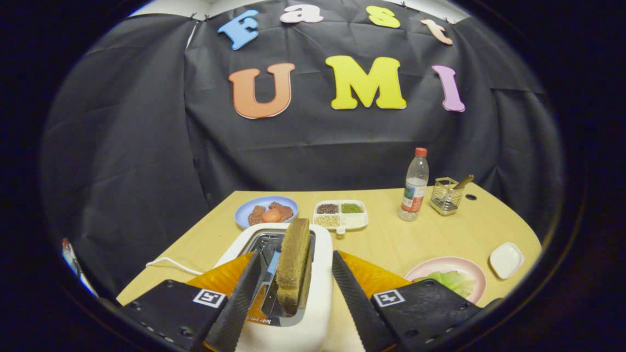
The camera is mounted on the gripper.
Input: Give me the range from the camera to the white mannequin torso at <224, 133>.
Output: not found
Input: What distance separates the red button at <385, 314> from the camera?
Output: no red button visible
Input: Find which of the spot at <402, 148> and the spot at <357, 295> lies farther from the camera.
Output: the spot at <402, 148>
